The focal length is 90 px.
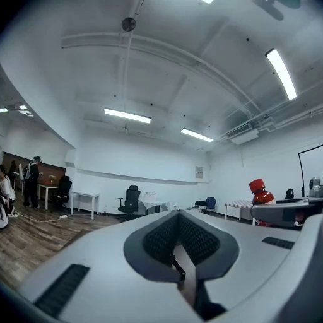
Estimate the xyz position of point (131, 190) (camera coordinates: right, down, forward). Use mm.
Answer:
(-1108, 1018, 3328)

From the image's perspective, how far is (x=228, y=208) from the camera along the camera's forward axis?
124.20 inches

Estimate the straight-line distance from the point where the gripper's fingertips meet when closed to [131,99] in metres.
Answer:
3.30

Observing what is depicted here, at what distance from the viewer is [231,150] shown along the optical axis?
3.60 m

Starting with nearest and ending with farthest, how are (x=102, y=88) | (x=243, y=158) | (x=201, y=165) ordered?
(x=102, y=88), (x=243, y=158), (x=201, y=165)

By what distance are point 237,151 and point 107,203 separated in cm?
559.2

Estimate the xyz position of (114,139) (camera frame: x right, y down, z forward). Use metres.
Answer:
(-1.899, -0.901, 3.741)

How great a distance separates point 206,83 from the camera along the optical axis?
1.76 metres

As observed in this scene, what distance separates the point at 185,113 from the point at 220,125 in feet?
4.95

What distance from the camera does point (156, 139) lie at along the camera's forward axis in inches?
166.77

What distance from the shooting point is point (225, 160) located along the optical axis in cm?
382.6

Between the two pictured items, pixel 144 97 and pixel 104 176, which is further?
pixel 104 176

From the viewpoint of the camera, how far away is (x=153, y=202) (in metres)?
2.75

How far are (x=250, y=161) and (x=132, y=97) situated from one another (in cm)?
467.0

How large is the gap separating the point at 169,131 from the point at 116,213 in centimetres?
387.9

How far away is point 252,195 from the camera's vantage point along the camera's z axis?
237.7cm

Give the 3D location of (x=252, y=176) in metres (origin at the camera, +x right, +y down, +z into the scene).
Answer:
(3.271, 0.577, 2.529)

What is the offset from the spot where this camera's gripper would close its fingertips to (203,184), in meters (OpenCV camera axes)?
(2.104, 1.179, 4.390)

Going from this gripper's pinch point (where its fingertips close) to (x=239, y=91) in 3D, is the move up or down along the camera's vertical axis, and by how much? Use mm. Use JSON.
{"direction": "up", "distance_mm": 1953}

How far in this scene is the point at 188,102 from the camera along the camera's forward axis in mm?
2497

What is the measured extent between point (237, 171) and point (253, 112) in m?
2.41

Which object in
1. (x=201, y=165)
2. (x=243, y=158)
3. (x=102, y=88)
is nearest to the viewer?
(x=102, y=88)

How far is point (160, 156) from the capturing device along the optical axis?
4.13 meters

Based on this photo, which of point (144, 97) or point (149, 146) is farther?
point (149, 146)

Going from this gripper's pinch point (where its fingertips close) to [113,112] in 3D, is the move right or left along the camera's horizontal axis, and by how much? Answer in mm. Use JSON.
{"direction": "left", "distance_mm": 1318}

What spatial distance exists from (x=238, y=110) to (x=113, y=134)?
4.69 meters
